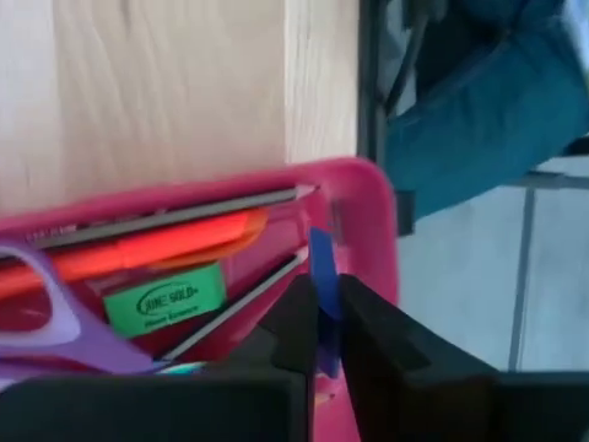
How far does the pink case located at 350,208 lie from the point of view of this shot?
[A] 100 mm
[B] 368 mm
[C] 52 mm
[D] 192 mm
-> [D] 192 mm
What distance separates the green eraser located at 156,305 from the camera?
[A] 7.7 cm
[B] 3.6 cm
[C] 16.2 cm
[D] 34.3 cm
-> [C] 16.2 cm
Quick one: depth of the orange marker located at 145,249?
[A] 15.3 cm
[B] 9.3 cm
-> [A] 15.3 cm
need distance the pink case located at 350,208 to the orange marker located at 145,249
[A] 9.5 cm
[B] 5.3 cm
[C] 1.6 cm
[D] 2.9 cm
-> [A] 9.5 cm
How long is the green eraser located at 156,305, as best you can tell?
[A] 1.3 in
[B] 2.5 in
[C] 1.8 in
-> [C] 1.8 in
